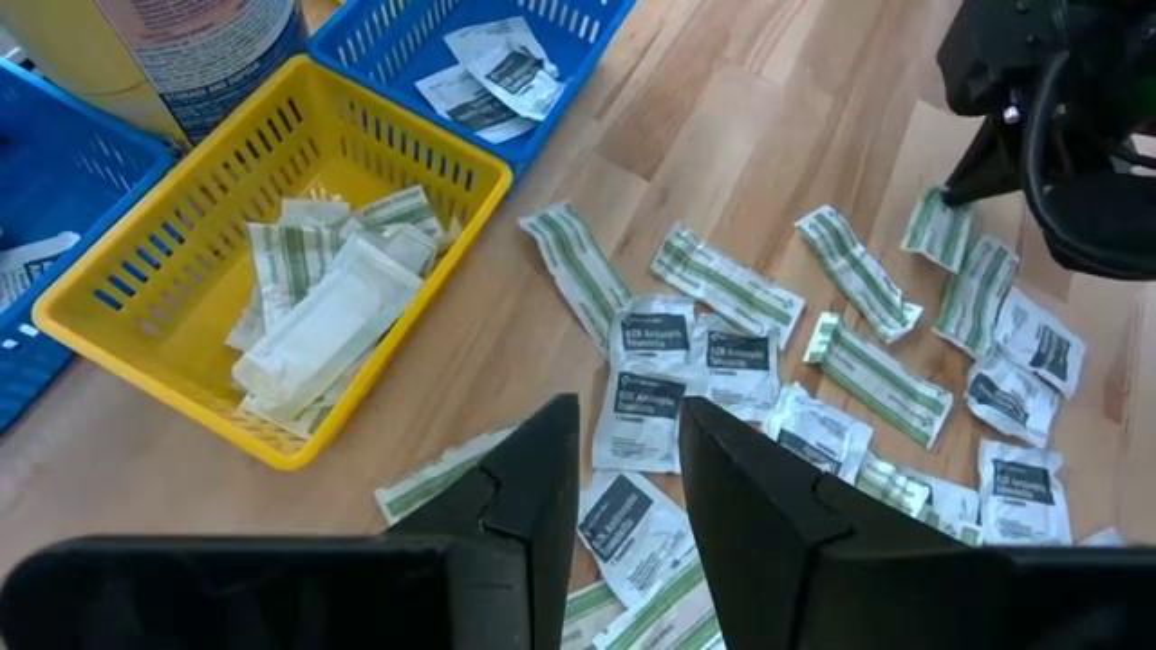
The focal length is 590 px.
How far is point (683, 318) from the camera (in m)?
0.309
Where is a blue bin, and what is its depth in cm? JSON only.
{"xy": [562, 38], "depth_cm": 35.6}
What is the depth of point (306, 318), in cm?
24.4
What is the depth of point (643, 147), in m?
0.346
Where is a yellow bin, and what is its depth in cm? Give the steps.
Pixel: (183, 244)
Edge pixels: (166, 402), (377, 96)
Span in pixels = sqrt((377 - 166)^2 + (402 - 96)^2) = 372 px
Actual span ≈ 15.2 cm
Distance from the camera = focal length * actual span / span in pixels = 590 * 15.2 / 372 = 24.1 cm
